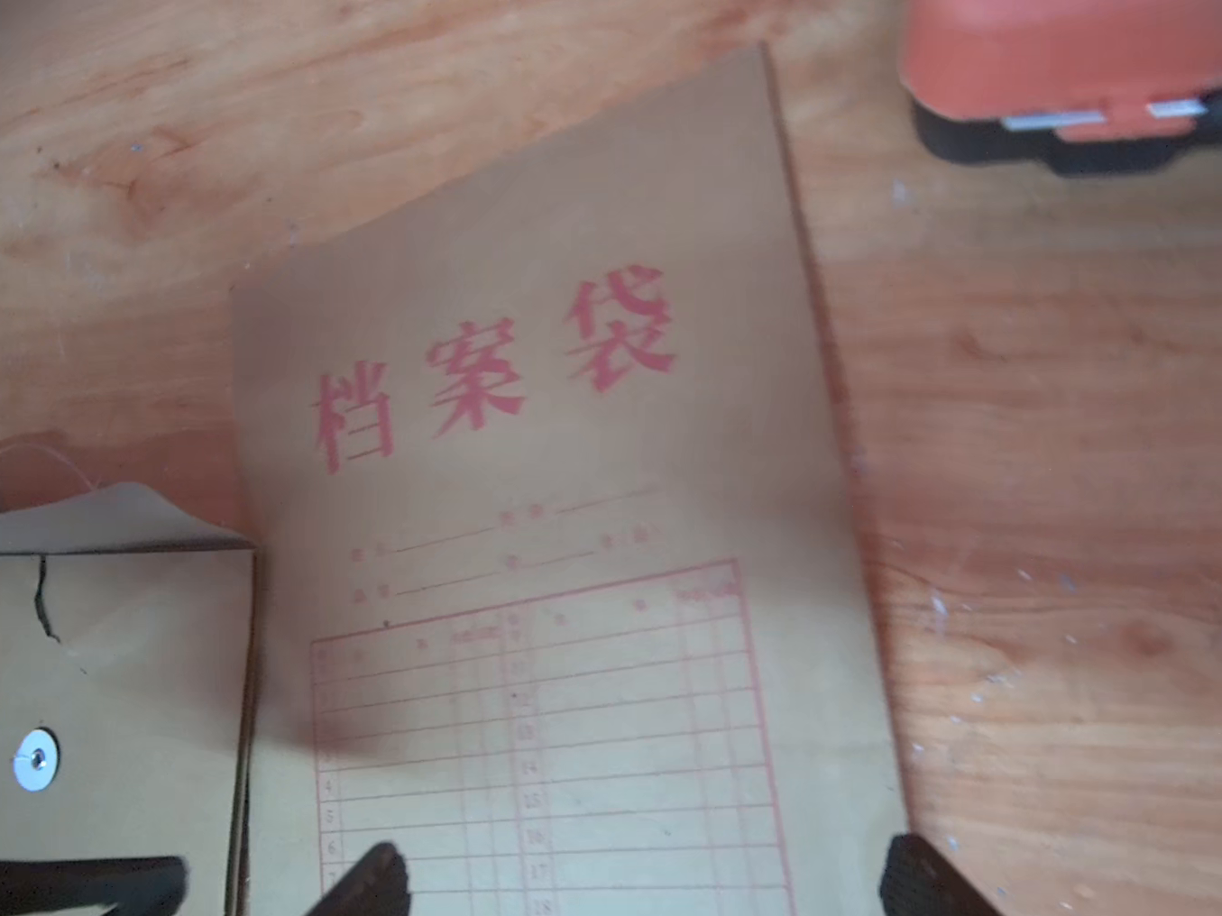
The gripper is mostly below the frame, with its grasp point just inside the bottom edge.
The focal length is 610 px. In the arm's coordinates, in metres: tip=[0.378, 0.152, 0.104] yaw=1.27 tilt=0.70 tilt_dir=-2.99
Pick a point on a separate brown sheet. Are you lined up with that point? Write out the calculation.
Separate brown sheet: at (572, 682)
Where the gripper would land if lowered straight down: (754, 759)
Error right in the picture ≈ -0.060 m
Error up in the picture ≈ 0.018 m
Picture right, in the arm's axes = (cos(yaw), sin(yaw)) = (cos(1.27), sin(1.27)) = (0.296, 0.955)
Picture up, in the arm's axes = (-sin(yaw), cos(yaw)) = (-0.955, 0.296)
Move = error right × picture right + error up × picture up = -0.060 × (0.296, 0.955) + 0.018 × (-0.955, 0.296) = (-0.035, -0.052) m
Goal = tip + move = (0.378, 0.152) + (-0.035, -0.052) = (0.343, 0.100) m
Distance to move = √((-0.035)² + (-0.052)²) = 0.063 m
Lined up (within 0.02 m)? 0.063 ≥ 0.02, so no
